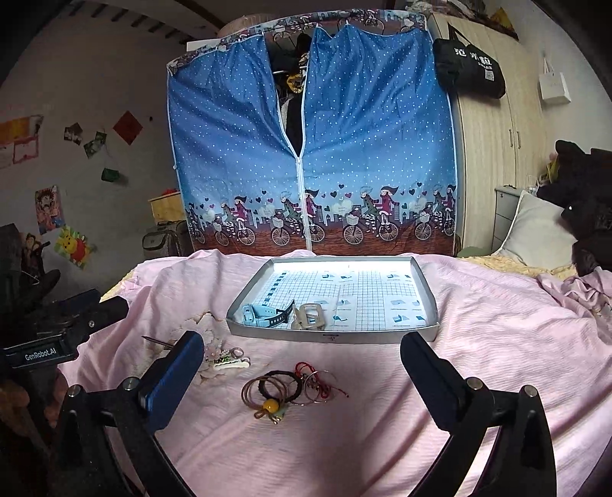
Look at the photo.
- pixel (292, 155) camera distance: 102.7 cm
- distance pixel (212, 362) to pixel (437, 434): 32.7 cm
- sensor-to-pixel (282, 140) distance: 100.5 cm
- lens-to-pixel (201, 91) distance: 97.0 cm
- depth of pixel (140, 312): 42.2 cm
